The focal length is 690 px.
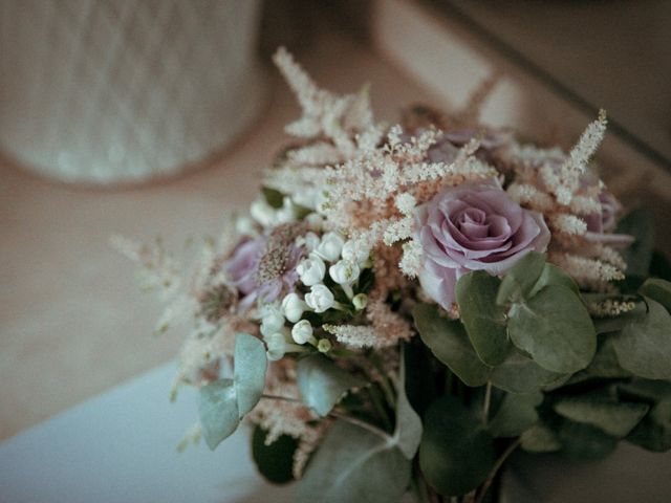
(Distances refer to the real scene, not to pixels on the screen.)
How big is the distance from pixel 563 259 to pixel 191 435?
1.04 ft

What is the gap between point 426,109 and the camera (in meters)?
0.61

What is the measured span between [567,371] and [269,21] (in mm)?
899

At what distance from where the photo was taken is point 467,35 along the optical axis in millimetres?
982

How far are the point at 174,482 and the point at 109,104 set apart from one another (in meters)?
0.48

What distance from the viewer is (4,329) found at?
79 centimetres

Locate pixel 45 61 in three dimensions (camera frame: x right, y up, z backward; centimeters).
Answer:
(-34, 22, -81)

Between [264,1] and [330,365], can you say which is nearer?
[330,365]

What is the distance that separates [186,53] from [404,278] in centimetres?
50

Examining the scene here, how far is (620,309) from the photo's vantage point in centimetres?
40

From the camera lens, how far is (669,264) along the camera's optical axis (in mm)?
587

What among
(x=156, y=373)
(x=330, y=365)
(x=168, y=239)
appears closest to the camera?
(x=330, y=365)

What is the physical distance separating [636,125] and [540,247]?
48 cm

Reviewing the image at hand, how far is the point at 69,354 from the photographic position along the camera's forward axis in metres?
0.77

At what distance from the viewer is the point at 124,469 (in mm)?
608

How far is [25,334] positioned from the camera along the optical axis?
789 millimetres

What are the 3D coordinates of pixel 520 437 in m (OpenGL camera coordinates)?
(0.13, -0.14, -0.50)

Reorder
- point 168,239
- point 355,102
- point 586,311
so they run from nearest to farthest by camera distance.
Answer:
point 586,311, point 355,102, point 168,239

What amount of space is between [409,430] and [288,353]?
10cm

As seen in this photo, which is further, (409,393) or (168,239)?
(168,239)

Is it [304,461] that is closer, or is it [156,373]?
[304,461]

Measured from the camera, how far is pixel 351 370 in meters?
0.52

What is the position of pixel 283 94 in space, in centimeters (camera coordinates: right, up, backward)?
(-8, 25, -110)
